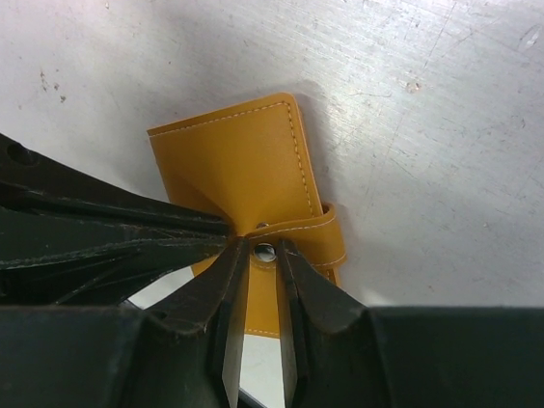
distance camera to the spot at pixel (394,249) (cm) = 14.7
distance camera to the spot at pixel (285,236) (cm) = 14.9
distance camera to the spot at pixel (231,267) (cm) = 10.9
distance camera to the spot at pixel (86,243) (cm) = 11.9
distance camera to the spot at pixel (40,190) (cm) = 11.6
